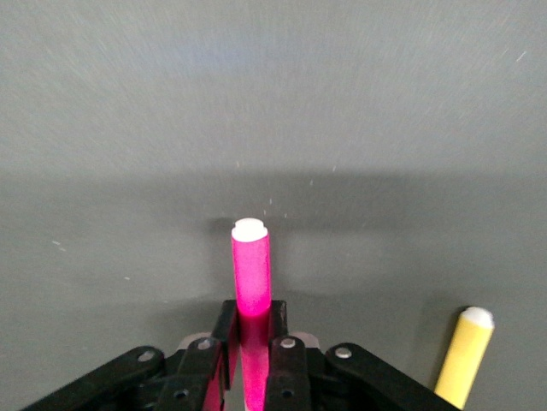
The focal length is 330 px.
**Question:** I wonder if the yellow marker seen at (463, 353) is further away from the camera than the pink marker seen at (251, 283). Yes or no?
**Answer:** yes

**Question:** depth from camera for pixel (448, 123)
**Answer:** 15.7 cm

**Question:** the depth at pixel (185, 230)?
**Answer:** 15.7 cm

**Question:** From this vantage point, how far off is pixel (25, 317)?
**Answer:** 16.0 cm

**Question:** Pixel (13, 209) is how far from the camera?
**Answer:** 14.6 cm

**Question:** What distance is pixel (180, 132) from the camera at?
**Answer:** 14.5 cm

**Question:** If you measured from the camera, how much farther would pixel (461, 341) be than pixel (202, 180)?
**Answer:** 2.6 cm

